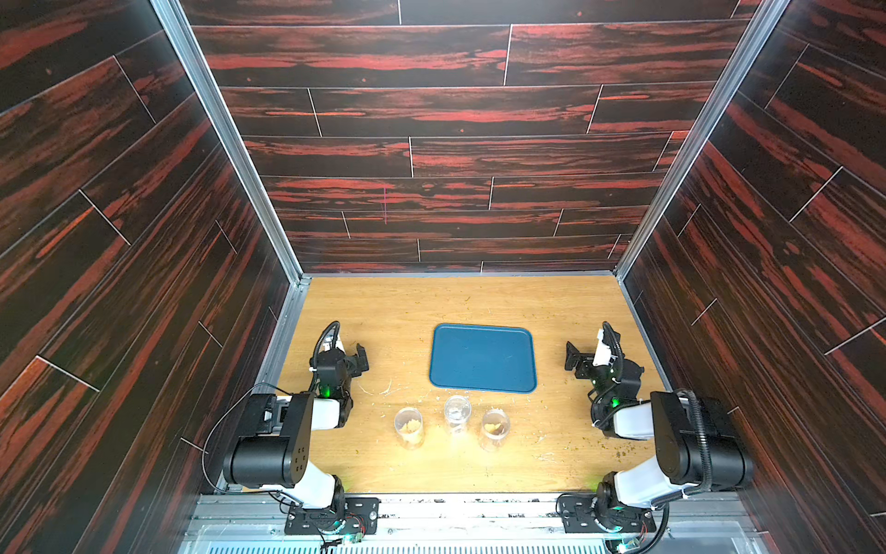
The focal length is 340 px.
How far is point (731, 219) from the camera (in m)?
0.78
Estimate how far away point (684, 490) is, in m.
0.52
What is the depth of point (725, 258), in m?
0.79
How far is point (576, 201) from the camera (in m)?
1.01
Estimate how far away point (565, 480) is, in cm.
80.4
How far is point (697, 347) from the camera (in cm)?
88.0
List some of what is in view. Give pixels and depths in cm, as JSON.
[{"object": "clear jar with yellow snacks", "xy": [408, 420], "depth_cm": 81.7}, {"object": "clear empty plastic jar", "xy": [457, 407], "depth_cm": 86.6}]
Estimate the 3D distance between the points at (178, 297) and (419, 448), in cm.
63.6
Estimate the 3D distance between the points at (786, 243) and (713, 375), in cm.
34.0
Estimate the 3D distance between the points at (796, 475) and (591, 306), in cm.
61.3
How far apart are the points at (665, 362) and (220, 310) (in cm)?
124.1
